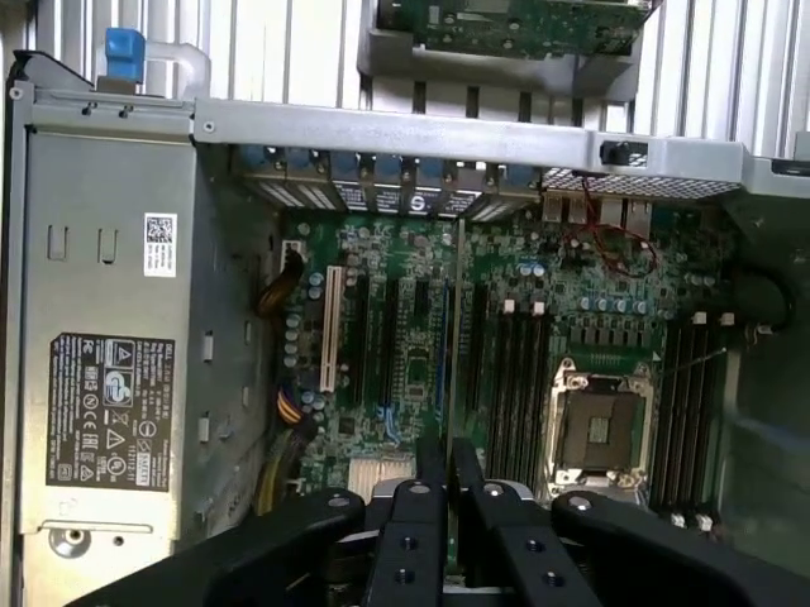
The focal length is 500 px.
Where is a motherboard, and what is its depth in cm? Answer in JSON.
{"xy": [570, 304], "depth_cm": 35.8}
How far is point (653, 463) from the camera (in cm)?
36.6
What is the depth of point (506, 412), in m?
0.359
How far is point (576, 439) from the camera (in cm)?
36.2
